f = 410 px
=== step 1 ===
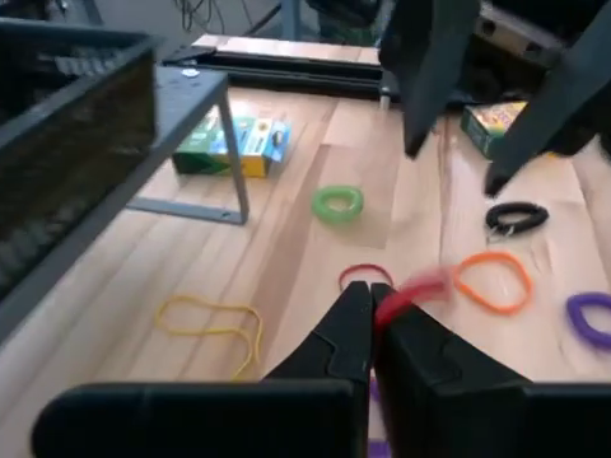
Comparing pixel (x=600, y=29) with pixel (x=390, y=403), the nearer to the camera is pixel (x=390, y=403).
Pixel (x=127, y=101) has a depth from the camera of 188 mm.
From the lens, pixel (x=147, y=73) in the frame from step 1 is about 195 mm away.
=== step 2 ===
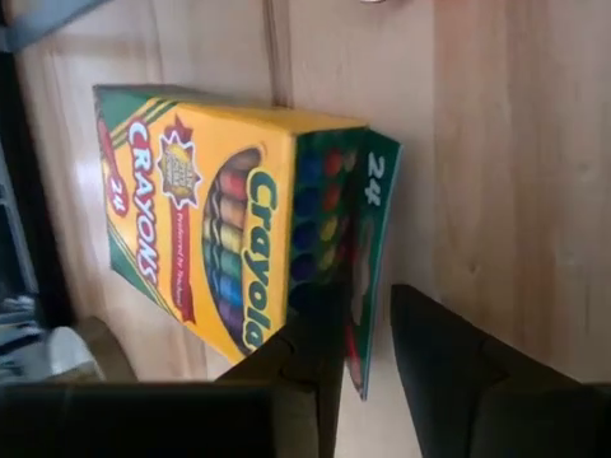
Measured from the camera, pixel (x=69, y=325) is 318 mm away.
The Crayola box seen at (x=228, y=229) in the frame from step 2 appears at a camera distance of 98 mm.
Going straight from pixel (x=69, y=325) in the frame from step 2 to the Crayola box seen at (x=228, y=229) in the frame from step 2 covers 281 mm.
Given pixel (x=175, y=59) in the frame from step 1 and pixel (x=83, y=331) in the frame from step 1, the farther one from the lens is pixel (x=175, y=59) in the frame from step 1.
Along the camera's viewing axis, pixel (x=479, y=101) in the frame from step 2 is 82 mm out.
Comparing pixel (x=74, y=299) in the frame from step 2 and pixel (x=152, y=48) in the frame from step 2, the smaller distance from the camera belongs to pixel (x=152, y=48) in the frame from step 2.
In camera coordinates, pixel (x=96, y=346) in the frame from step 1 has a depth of 297 mm.
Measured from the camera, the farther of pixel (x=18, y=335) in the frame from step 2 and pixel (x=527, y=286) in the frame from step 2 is pixel (x=18, y=335) in the frame from step 2.
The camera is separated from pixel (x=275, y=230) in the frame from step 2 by 87 mm.
